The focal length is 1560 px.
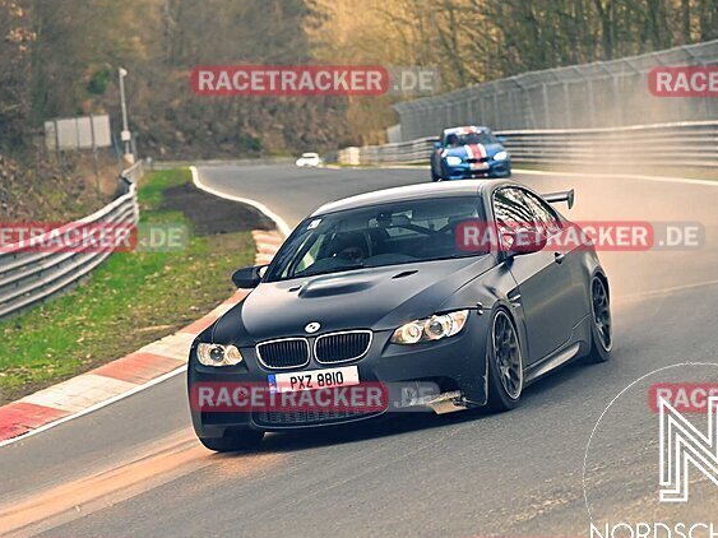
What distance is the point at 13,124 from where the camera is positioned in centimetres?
4114

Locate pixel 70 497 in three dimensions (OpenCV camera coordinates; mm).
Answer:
(-1589, 1262, 8563)

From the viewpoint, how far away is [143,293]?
2113 centimetres

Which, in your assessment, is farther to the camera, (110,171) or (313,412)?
(110,171)

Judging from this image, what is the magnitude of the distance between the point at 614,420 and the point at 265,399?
1929 mm

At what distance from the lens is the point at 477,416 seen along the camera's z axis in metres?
9.07

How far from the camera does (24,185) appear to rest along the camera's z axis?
37205mm

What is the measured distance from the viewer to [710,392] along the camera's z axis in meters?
8.82

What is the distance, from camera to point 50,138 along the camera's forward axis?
155 feet

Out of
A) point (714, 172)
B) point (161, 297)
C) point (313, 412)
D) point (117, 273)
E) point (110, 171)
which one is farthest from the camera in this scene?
point (110, 171)

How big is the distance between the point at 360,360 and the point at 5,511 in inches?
83.2

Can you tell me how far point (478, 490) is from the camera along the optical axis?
7.13 meters

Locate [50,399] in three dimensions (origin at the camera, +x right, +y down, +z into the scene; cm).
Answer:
(-265, 112, 1334)

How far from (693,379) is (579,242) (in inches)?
79.3

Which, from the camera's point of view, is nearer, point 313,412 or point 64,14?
point 313,412

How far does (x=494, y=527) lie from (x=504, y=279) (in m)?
3.26

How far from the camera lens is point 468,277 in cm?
922

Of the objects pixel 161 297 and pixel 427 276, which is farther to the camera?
pixel 161 297

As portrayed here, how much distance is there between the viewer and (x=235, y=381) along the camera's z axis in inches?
349

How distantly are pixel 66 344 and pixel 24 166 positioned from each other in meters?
24.7

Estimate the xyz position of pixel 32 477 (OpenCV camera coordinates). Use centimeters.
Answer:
(-205, 131, 975)

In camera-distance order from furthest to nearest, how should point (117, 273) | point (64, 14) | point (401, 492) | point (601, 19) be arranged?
1. point (601, 19)
2. point (64, 14)
3. point (117, 273)
4. point (401, 492)

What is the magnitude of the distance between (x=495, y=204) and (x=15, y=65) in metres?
34.0
